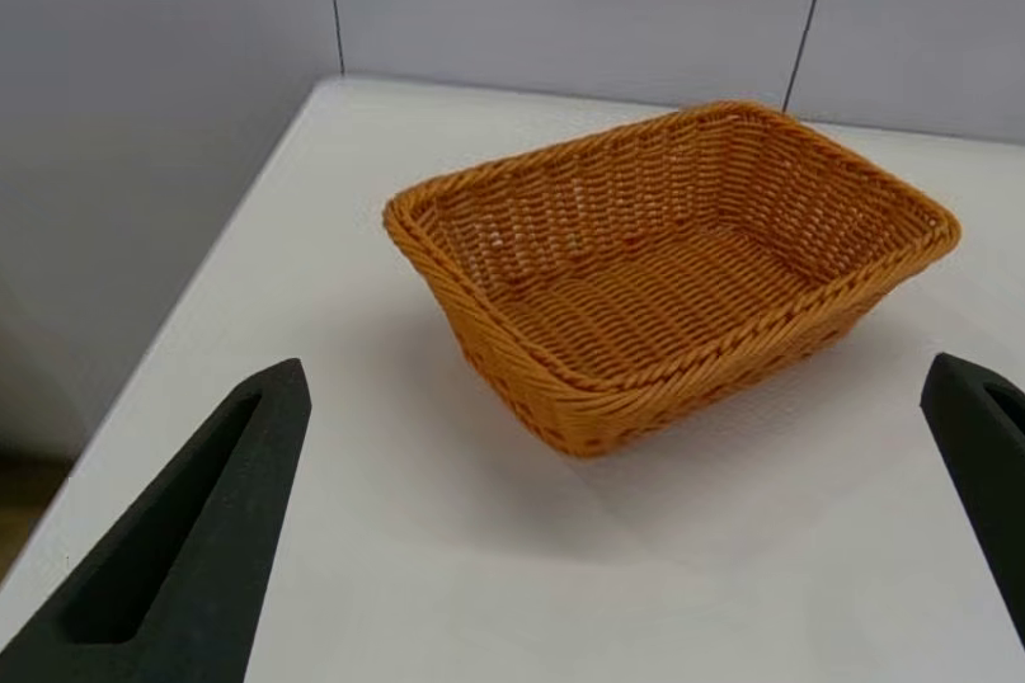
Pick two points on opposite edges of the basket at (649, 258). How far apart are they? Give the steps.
Real size ≈ 18.4 cm
Opposite edges: (623, 126), (749, 384)
Size in the image = sqrt((749 - 623)^2 + (384 - 126)^2) = 287 px
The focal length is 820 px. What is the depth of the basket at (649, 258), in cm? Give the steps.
Depth = focal length * real size / size in the image = 820 * 18.4 / 287 = 52.6 cm
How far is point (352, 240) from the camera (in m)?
0.563
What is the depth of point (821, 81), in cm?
73.4
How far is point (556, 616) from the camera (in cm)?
37.6
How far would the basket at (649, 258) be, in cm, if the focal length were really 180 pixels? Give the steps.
Depth = focal length * real size / size in the image = 180 * 18.4 / 287 = 11.5 cm
